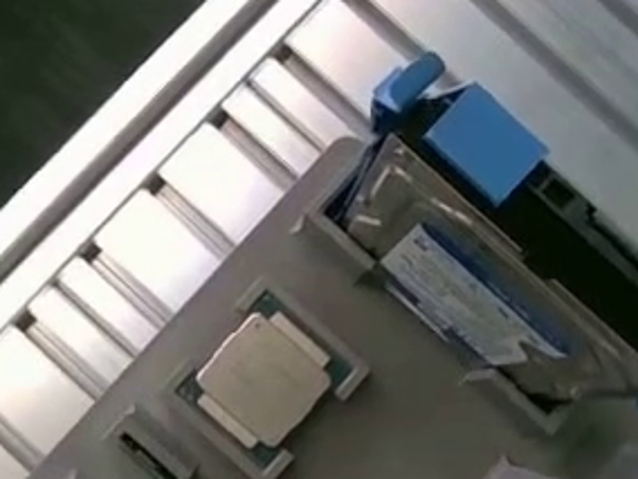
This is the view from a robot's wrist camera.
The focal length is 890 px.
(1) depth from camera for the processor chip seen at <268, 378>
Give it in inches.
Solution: Approximately 13.8 inches
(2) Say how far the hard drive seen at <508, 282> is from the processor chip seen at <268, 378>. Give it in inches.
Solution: Approximately 5.2 inches
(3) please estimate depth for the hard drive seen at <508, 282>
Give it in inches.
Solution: Approximately 9.8 inches
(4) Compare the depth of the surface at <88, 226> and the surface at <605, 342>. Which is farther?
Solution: The surface at <88, 226>
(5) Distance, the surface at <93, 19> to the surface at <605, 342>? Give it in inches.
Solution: Approximately 46.2 inches
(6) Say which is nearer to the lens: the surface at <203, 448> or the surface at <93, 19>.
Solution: The surface at <203, 448>
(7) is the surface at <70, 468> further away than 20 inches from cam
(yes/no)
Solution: No
